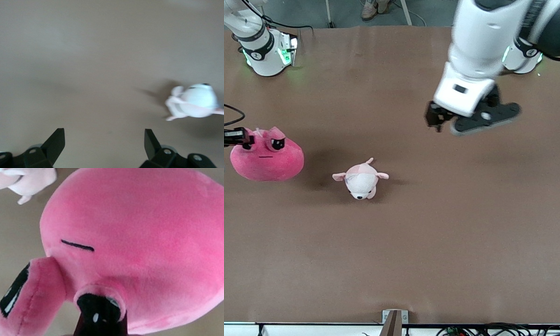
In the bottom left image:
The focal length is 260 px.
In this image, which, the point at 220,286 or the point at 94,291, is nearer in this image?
the point at 94,291

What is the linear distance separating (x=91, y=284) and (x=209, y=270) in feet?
0.25

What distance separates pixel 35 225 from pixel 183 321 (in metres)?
0.48

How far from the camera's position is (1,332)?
161 mm

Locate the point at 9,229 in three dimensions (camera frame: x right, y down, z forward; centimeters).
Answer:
(-24.4, -5.4, 62.0)

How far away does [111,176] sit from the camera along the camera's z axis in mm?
191

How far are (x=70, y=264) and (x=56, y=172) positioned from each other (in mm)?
378

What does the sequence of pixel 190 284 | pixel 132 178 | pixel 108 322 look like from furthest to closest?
pixel 132 178 > pixel 190 284 > pixel 108 322

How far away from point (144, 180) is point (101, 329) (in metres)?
0.11

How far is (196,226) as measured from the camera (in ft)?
0.55

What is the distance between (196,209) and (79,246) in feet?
0.27

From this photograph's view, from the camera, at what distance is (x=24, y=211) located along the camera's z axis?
1.894 ft

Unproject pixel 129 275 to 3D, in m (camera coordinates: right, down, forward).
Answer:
(0.011, 0.014, 0.161)

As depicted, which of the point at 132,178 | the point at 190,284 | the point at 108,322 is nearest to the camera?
the point at 108,322

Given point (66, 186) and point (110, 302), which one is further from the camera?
point (66, 186)

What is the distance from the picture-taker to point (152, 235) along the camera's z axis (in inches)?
6.43

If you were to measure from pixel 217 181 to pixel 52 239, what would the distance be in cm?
33.4

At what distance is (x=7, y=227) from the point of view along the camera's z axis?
620 mm

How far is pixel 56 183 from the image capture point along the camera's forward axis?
0.52m

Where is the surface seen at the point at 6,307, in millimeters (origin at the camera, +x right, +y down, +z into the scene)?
(-64, 33, 163)

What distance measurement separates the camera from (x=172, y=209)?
170 mm

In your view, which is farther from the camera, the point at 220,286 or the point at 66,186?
the point at 66,186

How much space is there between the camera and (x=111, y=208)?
17.2 cm
